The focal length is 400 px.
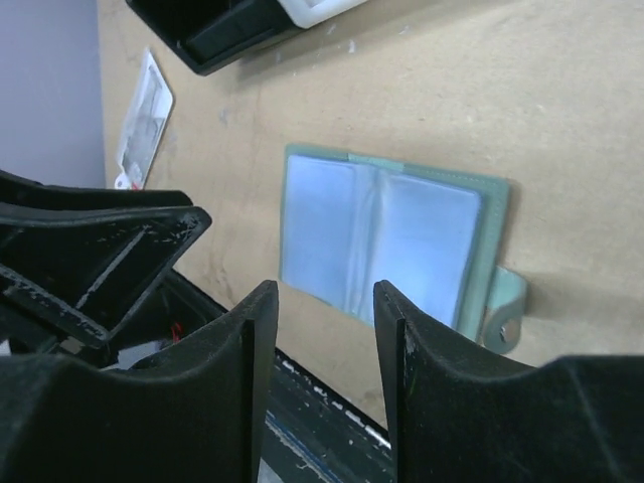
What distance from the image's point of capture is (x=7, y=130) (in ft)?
1.750

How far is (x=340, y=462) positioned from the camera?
289 mm

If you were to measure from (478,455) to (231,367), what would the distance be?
46 mm

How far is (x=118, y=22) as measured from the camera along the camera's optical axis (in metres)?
0.481

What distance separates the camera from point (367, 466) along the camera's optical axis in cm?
27.0

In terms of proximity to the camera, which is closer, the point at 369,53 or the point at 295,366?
the point at 369,53

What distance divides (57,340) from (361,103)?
0.203 m

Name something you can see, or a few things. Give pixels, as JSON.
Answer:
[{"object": "clear packet", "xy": [146, 116]}]

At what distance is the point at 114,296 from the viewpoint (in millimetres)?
201

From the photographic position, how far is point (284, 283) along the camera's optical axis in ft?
1.030

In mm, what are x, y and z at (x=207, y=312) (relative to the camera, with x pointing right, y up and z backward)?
(-124, -67, -404)

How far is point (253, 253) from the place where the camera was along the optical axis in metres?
0.339

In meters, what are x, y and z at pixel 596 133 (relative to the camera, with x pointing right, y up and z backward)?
(0.106, 0.045, -0.154)

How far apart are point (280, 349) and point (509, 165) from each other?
23.0 centimetres

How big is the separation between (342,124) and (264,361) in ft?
0.577

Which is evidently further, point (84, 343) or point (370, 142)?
point (370, 142)

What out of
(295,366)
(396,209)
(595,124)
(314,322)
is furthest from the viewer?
(295,366)

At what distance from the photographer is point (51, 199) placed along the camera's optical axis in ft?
0.694
